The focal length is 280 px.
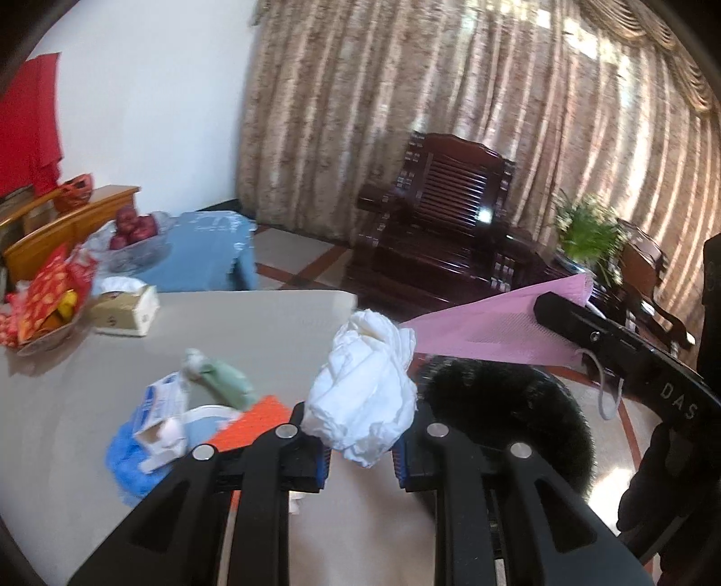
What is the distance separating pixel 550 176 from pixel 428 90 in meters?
1.01

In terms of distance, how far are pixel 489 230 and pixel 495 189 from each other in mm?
283

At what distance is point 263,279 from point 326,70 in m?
1.64

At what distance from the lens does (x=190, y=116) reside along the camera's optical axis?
1.38 metres

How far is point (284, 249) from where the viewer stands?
6.167 feet

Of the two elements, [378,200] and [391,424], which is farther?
[378,200]

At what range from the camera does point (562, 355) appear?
11.7 centimetres

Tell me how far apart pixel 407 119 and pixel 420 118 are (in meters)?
0.09

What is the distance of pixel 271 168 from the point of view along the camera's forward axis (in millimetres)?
1975

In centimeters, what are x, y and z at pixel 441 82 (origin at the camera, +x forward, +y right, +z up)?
(138.0, 55.8, 154.7)

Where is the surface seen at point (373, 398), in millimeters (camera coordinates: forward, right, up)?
(86, 4, -30)

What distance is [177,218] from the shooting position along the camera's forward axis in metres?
0.80

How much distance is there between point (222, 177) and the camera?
6.734 ft

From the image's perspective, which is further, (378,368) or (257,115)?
(257,115)

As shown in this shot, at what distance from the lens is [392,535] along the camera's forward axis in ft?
0.68

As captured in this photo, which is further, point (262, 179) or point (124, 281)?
point (262, 179)

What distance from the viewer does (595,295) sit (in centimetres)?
112.4

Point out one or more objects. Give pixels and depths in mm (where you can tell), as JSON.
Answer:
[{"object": "tissue box", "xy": [126, 309], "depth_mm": 322}, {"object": "green wrapper", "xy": [225, 377], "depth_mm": 289}, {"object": "snack basket", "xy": [43, 307]}, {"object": "black-lined trash bin", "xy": [509, 415], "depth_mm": 436}, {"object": "crumpled white tissue wad", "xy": [367, 383], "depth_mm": 87}, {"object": "blue glove", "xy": [131, 455]}]
